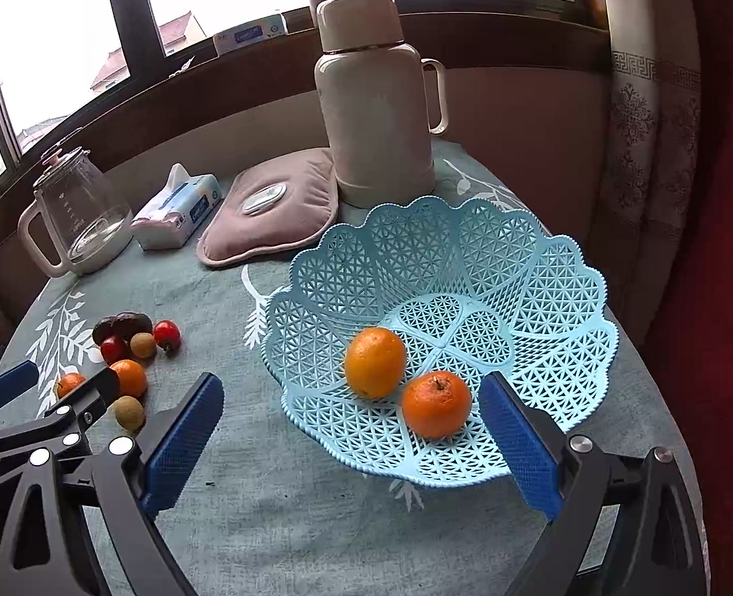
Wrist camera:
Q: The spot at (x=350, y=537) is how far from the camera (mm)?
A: 147mm
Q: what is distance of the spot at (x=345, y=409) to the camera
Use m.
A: 0.186m
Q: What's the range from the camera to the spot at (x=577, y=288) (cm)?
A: 19.0cm
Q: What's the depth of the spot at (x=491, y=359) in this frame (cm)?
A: 21.2cm
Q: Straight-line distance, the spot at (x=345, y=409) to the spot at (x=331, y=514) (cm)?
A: 6.5cm
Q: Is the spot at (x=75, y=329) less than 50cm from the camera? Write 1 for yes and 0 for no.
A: 1
